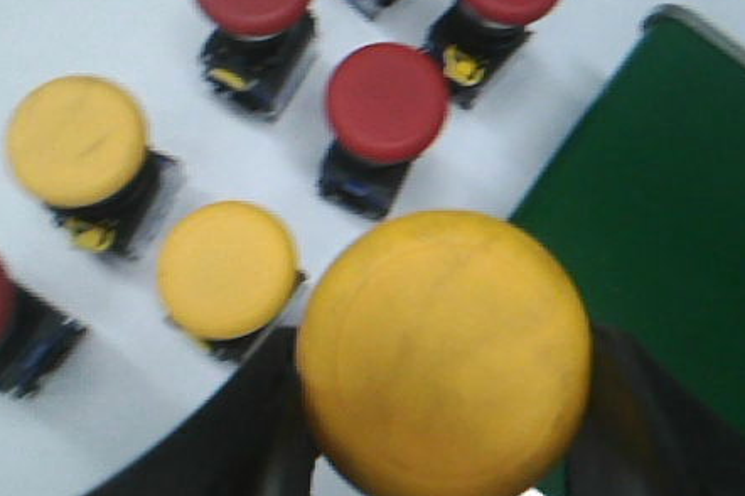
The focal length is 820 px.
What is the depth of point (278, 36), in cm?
26.9
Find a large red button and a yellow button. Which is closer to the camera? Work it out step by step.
Large red button: pixel (388, 95), depth ~ 25.0 cm
Yellow button: pixel (445, 345), depth ~ 10.7 cm
Depths: 10.7 < 25.0
Closer: yellow button
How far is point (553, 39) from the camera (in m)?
0.349
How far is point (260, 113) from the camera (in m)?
0.320
